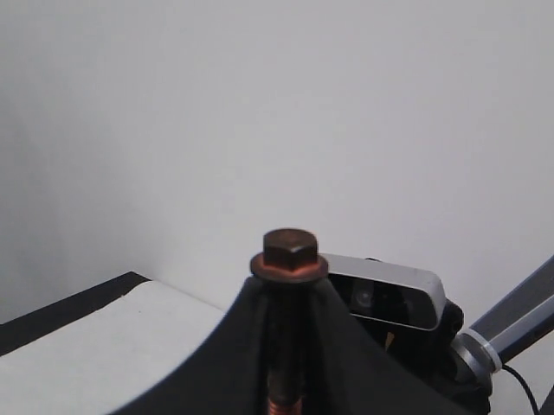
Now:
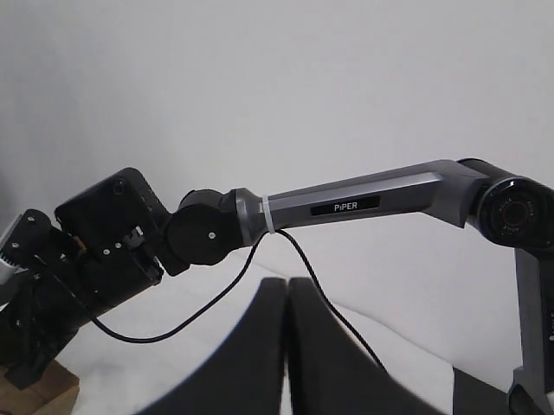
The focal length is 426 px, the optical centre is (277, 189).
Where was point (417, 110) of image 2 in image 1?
[376, 151]
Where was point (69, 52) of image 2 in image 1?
[15, 93]
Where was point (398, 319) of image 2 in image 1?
hidden
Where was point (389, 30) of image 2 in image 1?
[344, 73]
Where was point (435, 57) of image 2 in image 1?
[390, 99]
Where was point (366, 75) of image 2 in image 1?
[324, 117]
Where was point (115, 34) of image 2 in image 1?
[64, 74]
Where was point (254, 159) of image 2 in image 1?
[214, 201]
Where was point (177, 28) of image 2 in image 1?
[130, 68]
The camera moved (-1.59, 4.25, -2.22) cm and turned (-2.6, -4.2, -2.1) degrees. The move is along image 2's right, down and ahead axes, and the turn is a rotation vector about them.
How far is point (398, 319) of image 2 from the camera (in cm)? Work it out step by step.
Match in image 1: hidden, so can't triangulate
Estimated depth ≈ 82.0 cm
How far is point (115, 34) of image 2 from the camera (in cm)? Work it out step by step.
Match in image 1: (64, 74)
Lens distortion: small
With the camera's turn undone = (64, 74) rotated by (2.6, 4.2, 2.1) degrees = (104, 50)
Disparity in y = 50 − 34 = 16 px
Pixels from centre = 50 − 189 = -139 px
Depth = (focal length × move down − pixels from centre × move ahead) ÷ disparity = (426 × 4.25 − (-139) × (-2.22)) ÷ 16 = (1810.5 − 308.58) ÷ 16 = 1501.92 ÷ 16 = 93.9 cm
